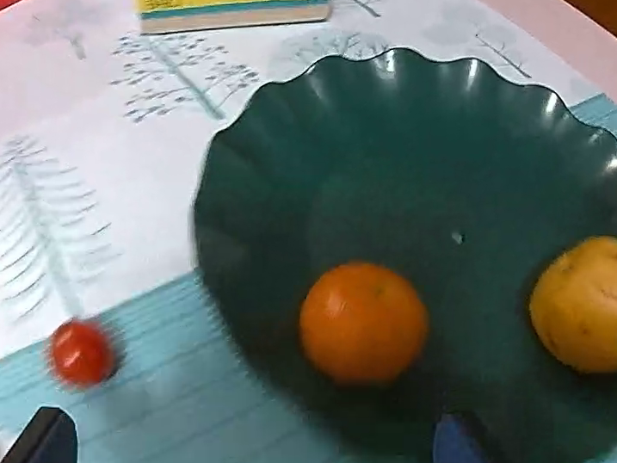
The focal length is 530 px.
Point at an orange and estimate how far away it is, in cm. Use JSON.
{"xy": [364, 324], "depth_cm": 17.6}
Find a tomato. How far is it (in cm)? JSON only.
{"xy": [82, 359], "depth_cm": 19.2}
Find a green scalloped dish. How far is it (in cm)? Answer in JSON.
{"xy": [455, 175], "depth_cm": 25.4}
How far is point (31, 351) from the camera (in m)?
0.21
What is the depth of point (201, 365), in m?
0.21
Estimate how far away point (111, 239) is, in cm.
24.7
